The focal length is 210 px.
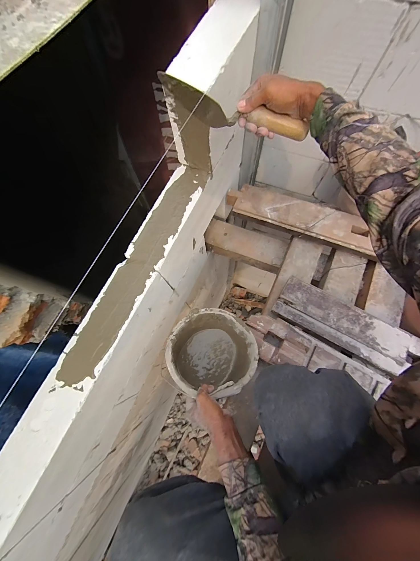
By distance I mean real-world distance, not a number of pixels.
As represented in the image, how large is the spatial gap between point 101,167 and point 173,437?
2.494 m

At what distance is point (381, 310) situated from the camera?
697 mm

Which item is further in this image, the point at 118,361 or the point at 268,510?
the point at 118,361

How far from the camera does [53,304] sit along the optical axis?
58.8 cm

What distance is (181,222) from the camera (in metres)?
0.544

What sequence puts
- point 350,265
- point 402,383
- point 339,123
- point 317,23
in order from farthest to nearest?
point 350,265, point 317,23, point 339,123, point 402,383

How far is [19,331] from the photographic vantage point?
17.18 inches

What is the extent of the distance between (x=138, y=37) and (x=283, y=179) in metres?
0.845

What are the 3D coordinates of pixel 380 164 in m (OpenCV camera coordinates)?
(0.230, -0.156, 0.290)

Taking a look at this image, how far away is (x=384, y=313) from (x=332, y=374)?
0.518m

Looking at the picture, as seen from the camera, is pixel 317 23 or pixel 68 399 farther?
pixel 317 23

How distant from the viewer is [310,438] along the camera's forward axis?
10.33 inches

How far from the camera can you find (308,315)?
0.651 meters

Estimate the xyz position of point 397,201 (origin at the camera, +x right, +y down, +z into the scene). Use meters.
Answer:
(0.247, -0.104, 0.281)

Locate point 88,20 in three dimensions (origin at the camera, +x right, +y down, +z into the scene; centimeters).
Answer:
(-48.8, -104.1, 86.0)

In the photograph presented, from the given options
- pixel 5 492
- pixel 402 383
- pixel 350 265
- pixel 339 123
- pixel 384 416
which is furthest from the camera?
pixel 350 265

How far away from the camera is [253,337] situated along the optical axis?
61.5cm

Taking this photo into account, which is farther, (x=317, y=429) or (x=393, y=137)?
(x=393, y=137)

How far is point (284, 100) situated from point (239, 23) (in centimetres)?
23.6

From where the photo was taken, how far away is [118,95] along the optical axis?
3.551 feet

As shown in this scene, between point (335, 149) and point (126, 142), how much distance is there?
1313 mm

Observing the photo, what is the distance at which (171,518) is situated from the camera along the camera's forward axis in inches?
12.74

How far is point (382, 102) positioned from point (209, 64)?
54.6cm
